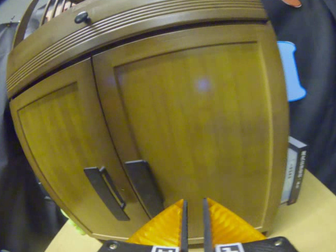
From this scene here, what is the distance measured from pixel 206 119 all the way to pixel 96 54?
211 mm

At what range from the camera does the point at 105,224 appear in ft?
1.171

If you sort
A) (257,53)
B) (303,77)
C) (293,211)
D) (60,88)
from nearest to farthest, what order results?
(257,53), (60,88), (293,211), (303,77)

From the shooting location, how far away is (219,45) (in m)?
0.201

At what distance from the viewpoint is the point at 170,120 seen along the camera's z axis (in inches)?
9.68

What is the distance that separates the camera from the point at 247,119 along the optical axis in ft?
0.757

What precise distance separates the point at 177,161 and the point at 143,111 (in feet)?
0.348

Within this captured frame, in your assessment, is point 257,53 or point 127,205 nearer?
point 257,53

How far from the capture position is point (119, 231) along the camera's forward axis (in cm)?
35.8

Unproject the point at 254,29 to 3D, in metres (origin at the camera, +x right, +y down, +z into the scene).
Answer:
(0.123, -0.170, 0.183)

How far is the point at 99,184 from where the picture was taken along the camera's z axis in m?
0.253

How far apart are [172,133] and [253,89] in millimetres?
144

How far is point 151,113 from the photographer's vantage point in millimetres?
246

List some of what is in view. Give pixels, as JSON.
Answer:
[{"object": "pale wooden table", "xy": [324, 232]}]

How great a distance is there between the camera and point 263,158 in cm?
25.0

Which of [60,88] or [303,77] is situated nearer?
[60,88]

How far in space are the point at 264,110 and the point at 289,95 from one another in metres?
0.535

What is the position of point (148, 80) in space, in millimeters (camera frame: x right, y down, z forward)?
(-30, -75, 230)
